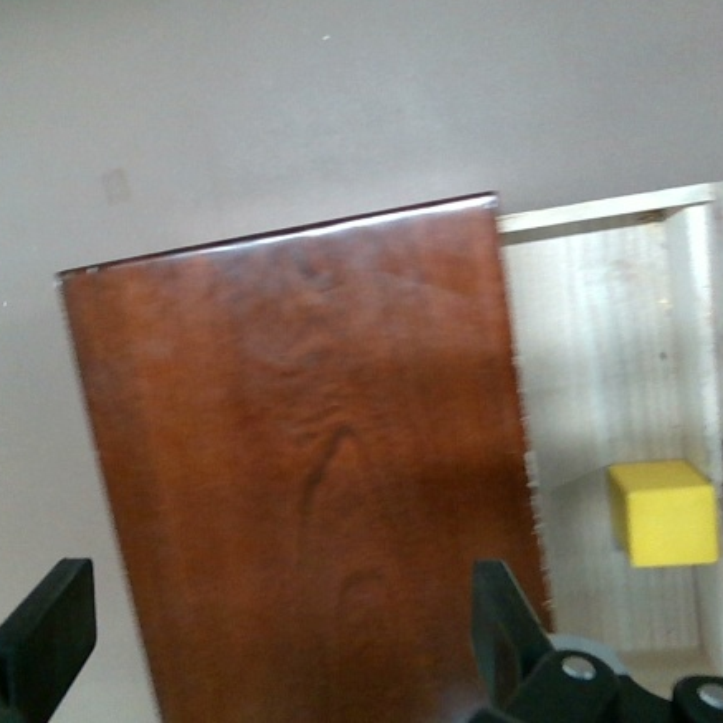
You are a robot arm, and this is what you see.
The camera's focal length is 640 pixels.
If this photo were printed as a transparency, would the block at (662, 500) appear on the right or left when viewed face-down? left
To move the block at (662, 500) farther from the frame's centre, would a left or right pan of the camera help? left
